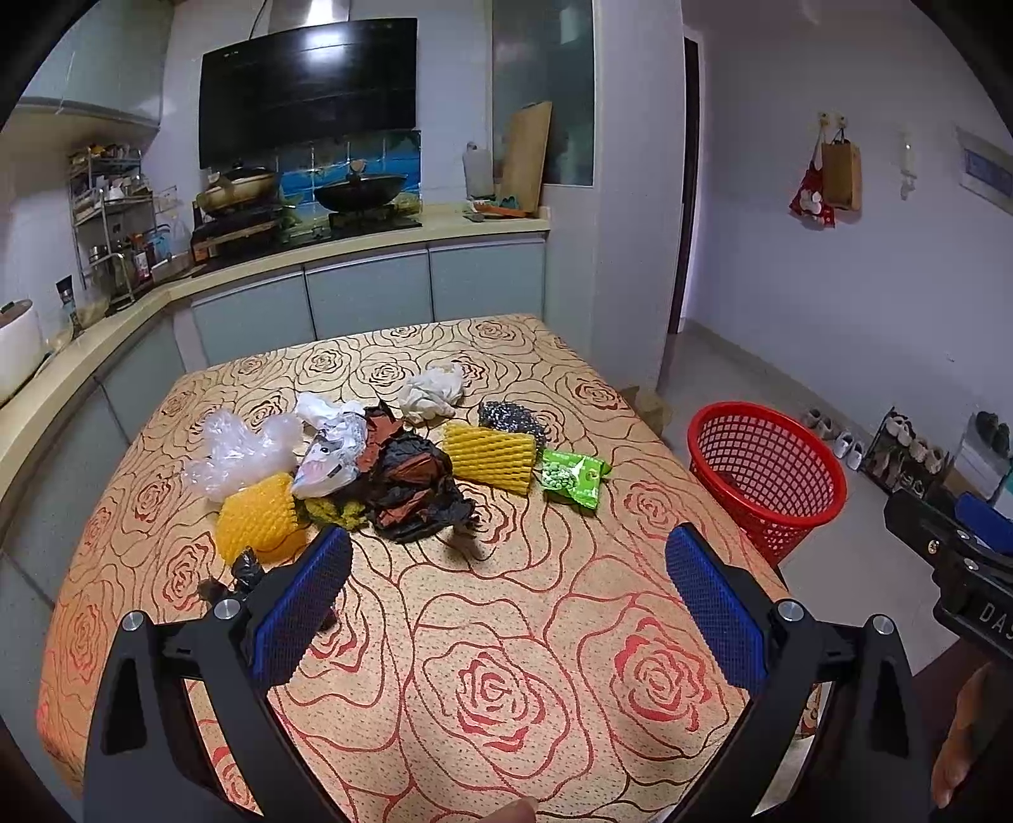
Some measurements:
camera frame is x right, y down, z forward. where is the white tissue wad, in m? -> (-0.071, -0.027, 0.386)
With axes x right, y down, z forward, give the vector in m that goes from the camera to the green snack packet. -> (0.053, 0.044, 0.305)
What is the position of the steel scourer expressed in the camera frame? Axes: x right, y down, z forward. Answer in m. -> (0.003, -0.003, 0.333)
